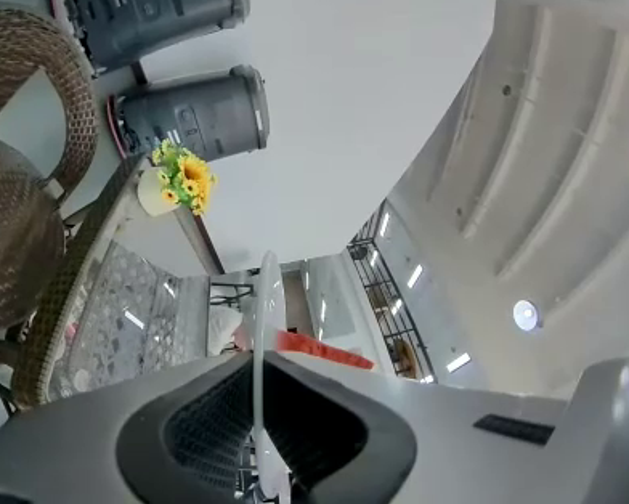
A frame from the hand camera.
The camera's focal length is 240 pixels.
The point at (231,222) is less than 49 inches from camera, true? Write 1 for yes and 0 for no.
0
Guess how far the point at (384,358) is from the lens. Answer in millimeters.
4487 millimeters
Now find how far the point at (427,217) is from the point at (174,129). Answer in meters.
7.123 meters
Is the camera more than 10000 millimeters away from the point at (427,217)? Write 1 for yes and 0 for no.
0
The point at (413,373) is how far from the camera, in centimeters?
492.1 centimeters
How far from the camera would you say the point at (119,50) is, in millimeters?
756 millimeters
